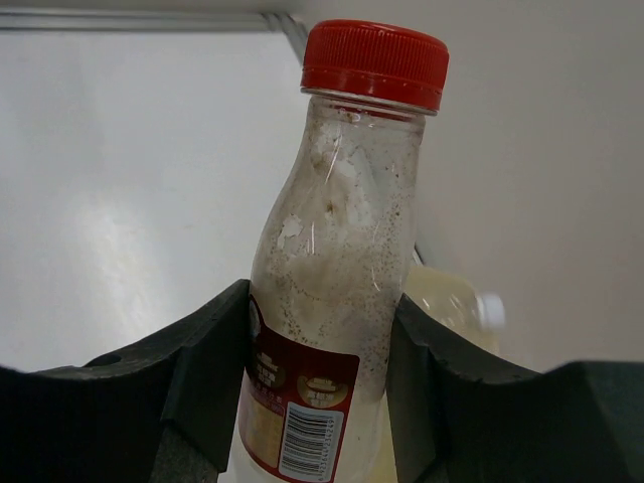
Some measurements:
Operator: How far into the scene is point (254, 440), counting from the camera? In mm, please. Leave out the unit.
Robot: 130
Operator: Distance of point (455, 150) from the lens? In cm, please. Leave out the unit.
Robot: 61
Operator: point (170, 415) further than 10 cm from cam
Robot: no
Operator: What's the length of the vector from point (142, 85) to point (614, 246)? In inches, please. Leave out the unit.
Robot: 28
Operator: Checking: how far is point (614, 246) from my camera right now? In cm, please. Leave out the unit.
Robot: 45
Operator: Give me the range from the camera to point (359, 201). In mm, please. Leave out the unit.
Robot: 111
